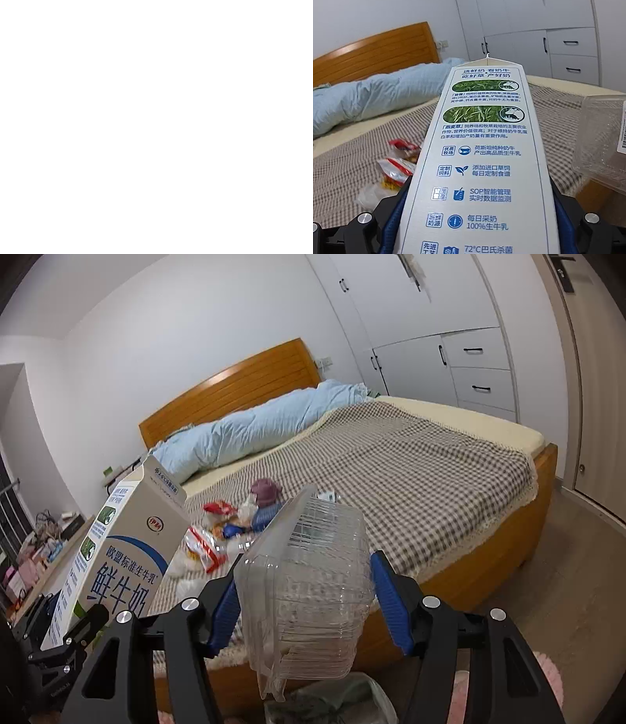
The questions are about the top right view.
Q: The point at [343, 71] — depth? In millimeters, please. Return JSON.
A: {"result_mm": 1692}
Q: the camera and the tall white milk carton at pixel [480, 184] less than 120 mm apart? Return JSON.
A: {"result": true}
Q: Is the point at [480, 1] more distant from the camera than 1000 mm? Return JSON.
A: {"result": true}
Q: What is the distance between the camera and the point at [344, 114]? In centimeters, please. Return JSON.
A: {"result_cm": 107}
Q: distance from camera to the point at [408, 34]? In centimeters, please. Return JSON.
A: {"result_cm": 195}
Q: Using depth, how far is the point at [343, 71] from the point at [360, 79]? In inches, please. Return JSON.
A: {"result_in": 8}
